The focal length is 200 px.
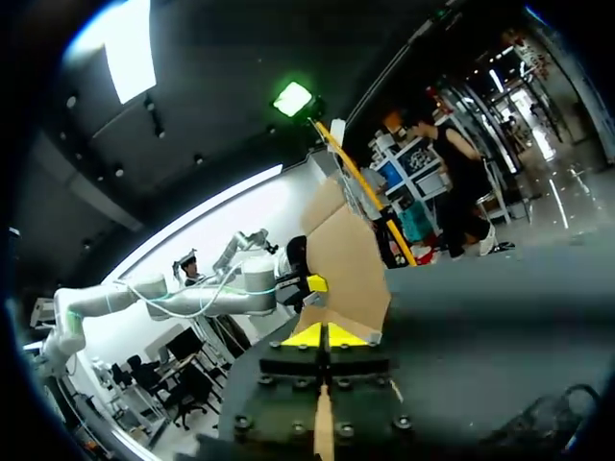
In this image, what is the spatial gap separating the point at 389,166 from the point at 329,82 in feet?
5.364

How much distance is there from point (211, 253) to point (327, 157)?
2.815 m

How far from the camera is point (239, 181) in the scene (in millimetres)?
2925

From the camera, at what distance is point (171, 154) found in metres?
2.138

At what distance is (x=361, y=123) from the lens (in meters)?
3.293

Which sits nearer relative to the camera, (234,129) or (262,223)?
(234,129)

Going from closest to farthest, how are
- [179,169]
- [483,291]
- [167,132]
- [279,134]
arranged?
[483,291], [167,132], [179,169], [279,134]

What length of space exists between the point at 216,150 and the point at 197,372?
342.3 cm

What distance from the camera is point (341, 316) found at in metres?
0.301

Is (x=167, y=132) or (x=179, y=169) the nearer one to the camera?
(x=167, y=132)

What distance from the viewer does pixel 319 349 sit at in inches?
3.34

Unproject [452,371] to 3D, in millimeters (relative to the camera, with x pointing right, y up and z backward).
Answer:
(166, -159, -179)

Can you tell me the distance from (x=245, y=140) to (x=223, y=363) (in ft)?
11.792

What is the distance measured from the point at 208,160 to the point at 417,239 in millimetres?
3654

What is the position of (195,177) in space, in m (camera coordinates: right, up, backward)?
(-2.302, 1.267, -2.999)

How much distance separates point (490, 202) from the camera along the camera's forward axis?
5.914 ft

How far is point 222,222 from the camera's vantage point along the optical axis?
315.1 centimetres

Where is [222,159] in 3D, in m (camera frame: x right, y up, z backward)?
(-1.851, 1.618, -3.183)

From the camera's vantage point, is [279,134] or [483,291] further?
[279,134]

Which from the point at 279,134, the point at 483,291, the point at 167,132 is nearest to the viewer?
the point at 483,291

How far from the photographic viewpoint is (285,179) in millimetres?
3683

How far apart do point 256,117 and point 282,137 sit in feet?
3.293

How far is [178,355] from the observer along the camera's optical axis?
1385 mm
